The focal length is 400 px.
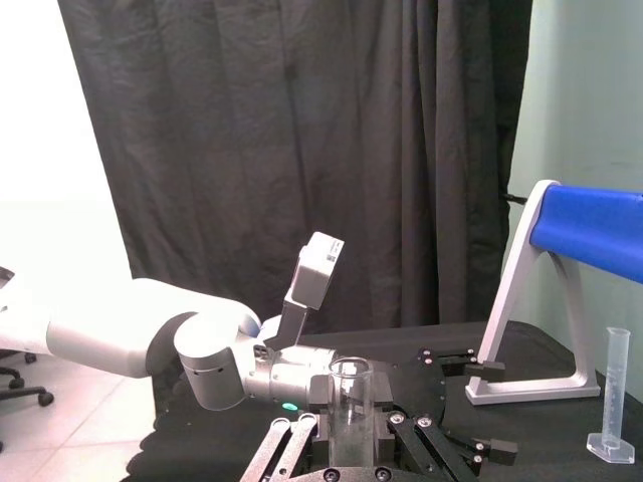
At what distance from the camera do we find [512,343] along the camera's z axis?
64.0cm

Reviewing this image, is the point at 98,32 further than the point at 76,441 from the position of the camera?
No

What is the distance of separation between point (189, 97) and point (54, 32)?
615 millimetres

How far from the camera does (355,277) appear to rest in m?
1.210

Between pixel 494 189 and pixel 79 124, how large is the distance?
140.1cm

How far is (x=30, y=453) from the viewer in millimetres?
1463

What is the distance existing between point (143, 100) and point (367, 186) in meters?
0.730

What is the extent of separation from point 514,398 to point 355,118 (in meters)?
0.841

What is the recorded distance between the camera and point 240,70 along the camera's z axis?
112.7cm

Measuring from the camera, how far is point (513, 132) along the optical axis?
1014 millimetres

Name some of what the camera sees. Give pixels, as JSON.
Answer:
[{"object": "tube", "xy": [351, 400]}]

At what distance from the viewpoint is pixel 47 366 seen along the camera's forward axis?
2.122 metres

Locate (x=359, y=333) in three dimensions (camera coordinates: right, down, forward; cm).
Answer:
(6.0, 15.5, 71.1)

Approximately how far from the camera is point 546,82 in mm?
1067

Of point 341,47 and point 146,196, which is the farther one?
point 146,196

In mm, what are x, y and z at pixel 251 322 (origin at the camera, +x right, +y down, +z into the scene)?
(-74, 76, 399)

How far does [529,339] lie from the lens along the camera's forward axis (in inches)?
25.60

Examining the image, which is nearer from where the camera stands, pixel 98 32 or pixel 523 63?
pixel 523 63
